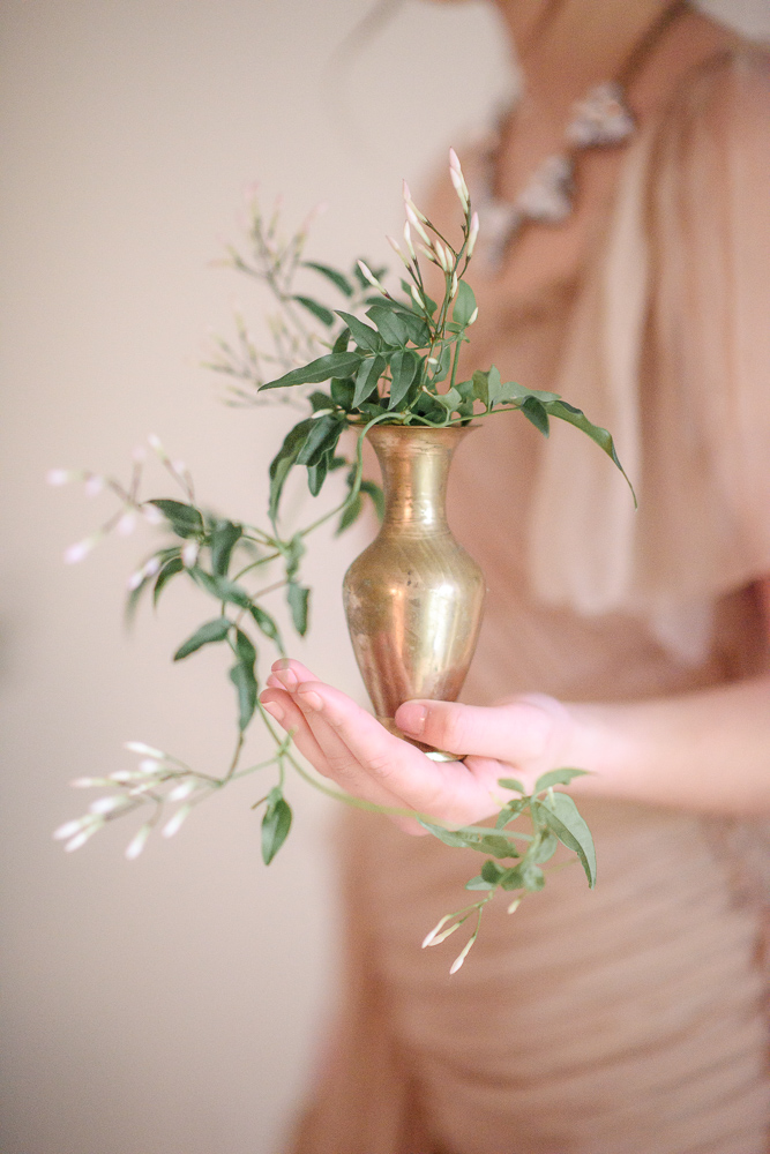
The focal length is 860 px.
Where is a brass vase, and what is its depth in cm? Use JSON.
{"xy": [415, 579], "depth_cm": 35.5}
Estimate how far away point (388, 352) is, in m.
0.36
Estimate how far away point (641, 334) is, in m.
0.50
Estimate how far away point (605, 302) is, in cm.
51.1
